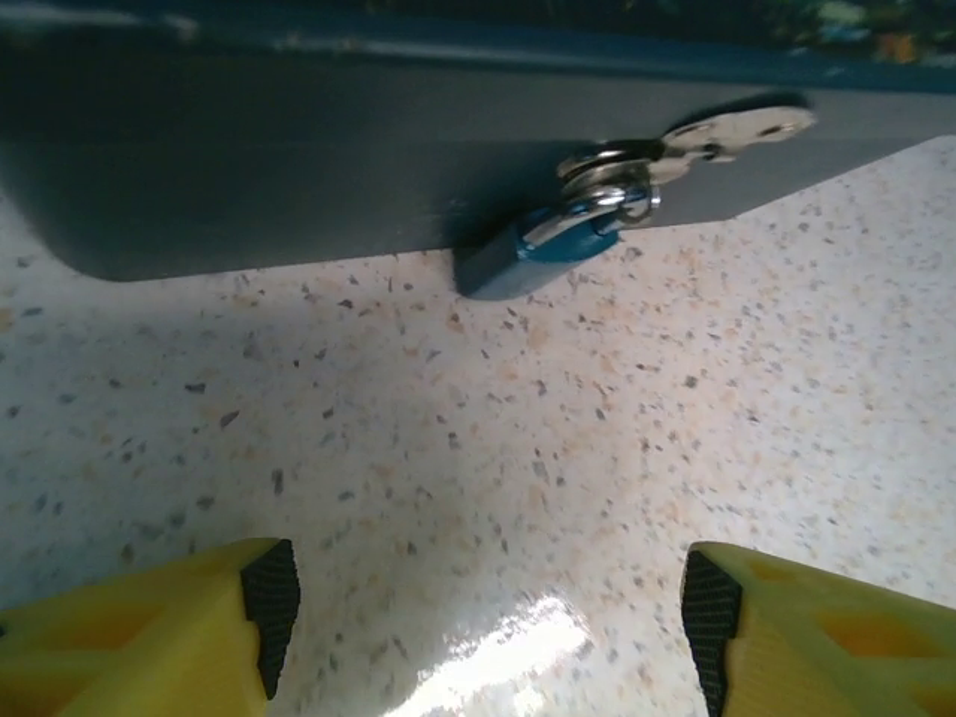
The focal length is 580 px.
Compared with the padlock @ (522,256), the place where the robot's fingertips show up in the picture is lower.
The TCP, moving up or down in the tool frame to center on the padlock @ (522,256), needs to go 4.2 cm up.
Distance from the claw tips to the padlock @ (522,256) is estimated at 5.4 cm.
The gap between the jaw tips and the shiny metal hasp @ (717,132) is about 7.2 cm.
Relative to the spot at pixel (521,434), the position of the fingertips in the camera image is lower.
